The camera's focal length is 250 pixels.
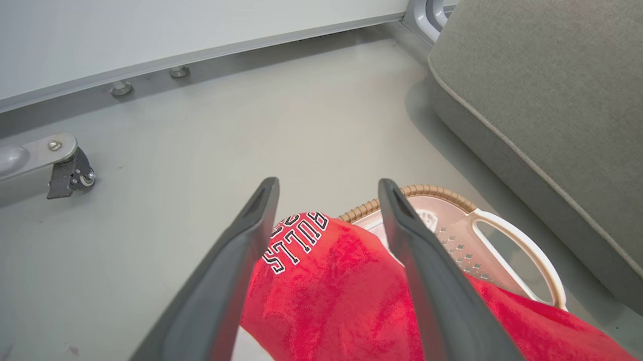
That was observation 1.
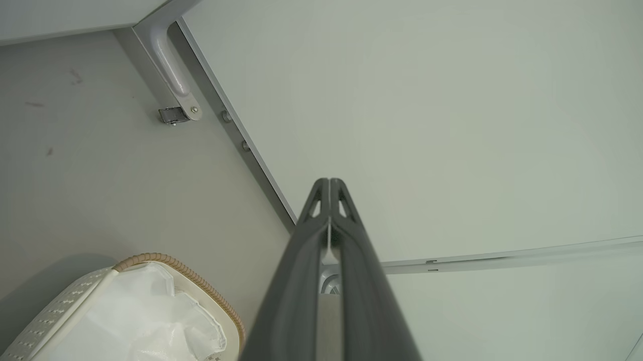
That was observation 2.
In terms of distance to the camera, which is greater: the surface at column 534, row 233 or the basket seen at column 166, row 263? surface at column 534, row 233
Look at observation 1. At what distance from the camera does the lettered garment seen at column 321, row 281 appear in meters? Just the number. 0.191
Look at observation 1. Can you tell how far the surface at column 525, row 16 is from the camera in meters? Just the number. 0.285
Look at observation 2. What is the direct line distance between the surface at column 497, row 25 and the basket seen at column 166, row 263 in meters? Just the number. 0.687
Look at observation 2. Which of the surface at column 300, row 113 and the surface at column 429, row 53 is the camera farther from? surface at column 300, row 113
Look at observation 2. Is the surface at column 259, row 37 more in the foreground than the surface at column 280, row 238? Yes.
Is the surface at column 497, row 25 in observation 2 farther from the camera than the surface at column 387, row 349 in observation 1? Yes.
